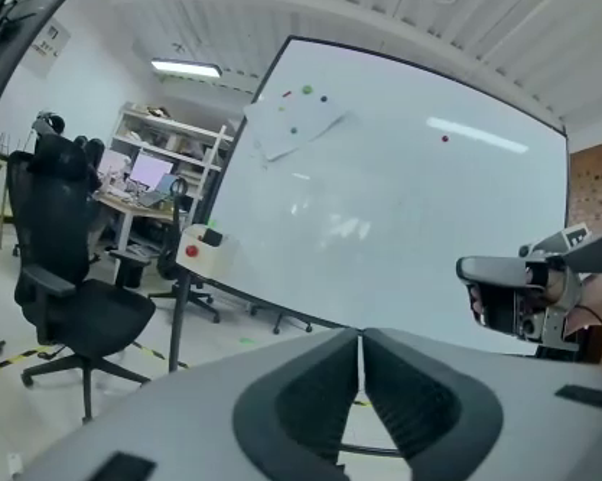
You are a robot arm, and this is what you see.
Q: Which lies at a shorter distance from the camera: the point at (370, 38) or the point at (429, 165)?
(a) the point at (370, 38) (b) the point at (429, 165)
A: b
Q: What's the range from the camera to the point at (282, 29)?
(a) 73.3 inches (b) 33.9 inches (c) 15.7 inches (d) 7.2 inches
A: a
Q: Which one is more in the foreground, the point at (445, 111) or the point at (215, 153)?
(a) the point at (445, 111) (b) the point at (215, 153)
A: a
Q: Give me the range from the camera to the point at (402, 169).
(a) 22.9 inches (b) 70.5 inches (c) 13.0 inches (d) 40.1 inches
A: a
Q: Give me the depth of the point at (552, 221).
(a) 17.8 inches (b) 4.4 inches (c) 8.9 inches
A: a
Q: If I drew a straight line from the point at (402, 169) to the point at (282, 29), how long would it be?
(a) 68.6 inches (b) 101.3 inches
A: b
